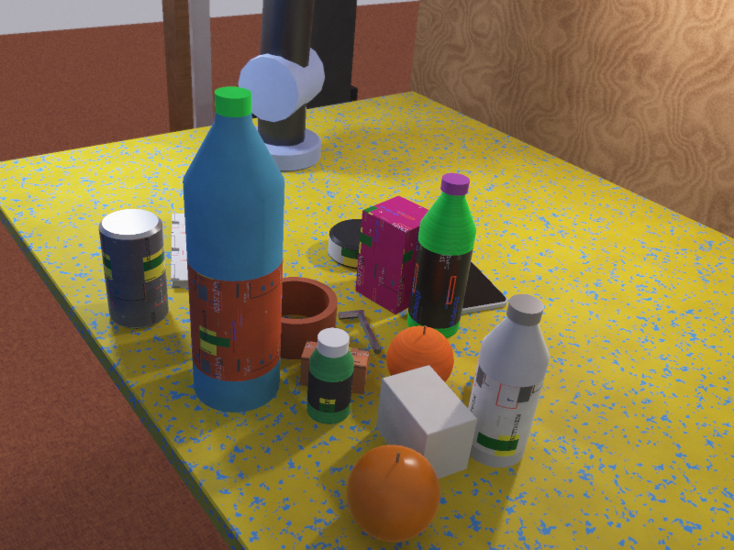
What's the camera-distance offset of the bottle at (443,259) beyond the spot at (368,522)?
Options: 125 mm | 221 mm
221 mm
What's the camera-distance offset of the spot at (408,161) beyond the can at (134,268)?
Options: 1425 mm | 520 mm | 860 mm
520 mm
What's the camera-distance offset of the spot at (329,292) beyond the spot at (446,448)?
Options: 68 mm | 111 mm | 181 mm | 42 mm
181 mm
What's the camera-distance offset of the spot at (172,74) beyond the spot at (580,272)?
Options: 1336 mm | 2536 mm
1336 mm
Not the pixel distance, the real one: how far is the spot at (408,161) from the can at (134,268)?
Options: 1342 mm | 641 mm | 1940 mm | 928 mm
641 mm
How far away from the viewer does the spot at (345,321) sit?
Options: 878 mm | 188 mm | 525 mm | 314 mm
878 mm
